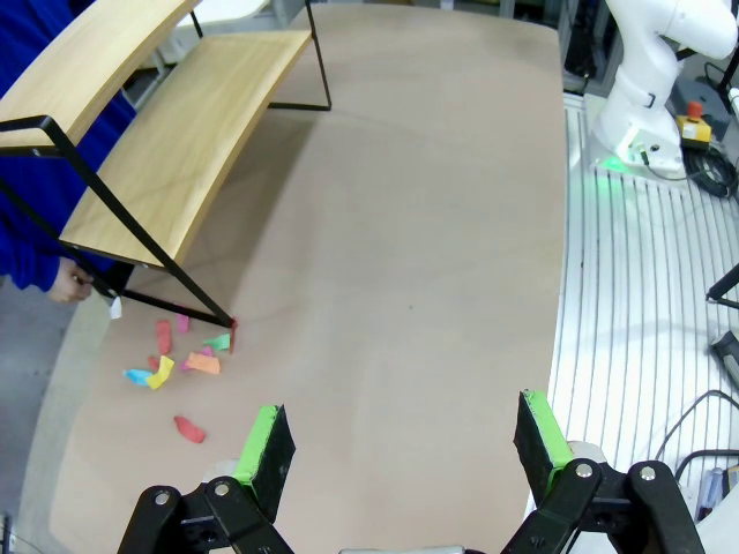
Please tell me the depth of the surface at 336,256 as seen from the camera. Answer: 0.546 m
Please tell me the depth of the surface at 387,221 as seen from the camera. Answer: 0.563 m
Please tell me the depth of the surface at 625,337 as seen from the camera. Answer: 0.600 m
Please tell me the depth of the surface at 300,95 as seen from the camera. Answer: 0.700 m
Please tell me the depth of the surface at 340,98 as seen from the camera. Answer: 0.685 m
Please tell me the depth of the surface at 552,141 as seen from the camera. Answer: 0.607 m
